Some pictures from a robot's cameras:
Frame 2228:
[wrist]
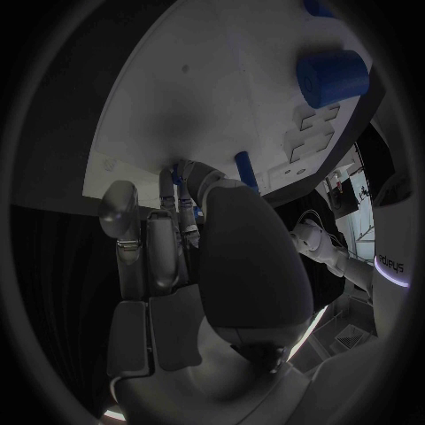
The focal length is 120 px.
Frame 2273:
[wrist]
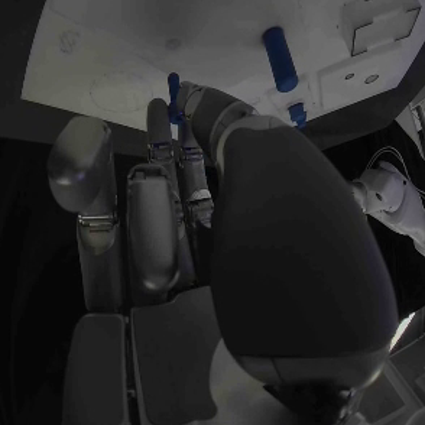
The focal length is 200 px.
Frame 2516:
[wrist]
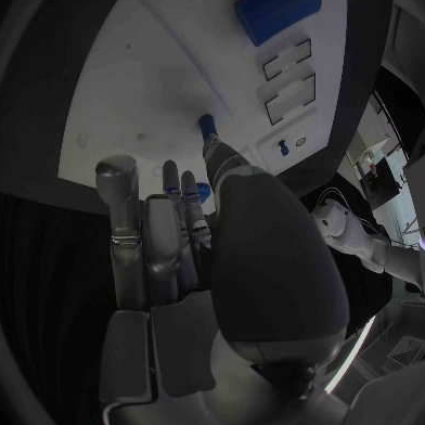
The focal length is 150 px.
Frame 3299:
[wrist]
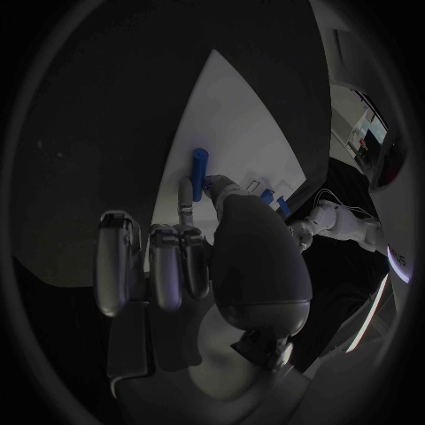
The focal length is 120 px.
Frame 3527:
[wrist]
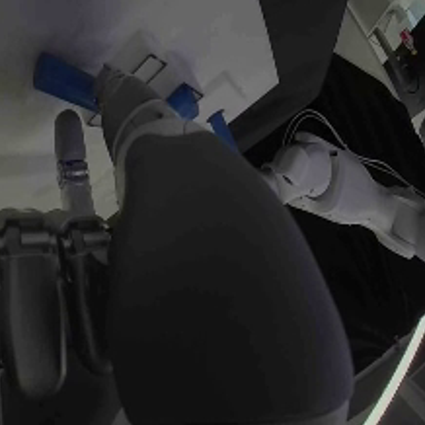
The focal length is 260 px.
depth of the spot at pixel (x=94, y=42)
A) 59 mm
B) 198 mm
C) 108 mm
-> C)
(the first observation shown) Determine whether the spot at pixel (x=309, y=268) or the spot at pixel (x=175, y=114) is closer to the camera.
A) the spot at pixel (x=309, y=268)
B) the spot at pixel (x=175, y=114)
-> B)
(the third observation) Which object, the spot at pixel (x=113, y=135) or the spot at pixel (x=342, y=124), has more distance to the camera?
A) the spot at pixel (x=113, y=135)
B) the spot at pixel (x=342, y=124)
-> B)
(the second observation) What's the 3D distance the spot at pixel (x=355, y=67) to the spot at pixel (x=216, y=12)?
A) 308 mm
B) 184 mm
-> B)
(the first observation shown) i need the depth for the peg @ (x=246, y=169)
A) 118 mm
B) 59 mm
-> A)
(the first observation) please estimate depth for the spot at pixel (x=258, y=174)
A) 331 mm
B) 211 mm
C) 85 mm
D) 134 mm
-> B)
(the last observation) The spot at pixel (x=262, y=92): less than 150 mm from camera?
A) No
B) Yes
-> A)
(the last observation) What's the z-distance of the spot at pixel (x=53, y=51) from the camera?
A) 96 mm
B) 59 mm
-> A)
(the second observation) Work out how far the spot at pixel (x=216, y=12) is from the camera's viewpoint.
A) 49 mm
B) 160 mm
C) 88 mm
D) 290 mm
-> C)
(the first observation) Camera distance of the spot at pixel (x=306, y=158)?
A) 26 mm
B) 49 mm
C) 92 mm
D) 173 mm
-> D)
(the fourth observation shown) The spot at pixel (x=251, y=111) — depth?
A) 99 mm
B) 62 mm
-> A)
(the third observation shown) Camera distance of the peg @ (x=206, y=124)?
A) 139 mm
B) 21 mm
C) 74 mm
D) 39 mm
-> A)
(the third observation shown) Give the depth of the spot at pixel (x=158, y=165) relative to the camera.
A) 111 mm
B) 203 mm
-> B)
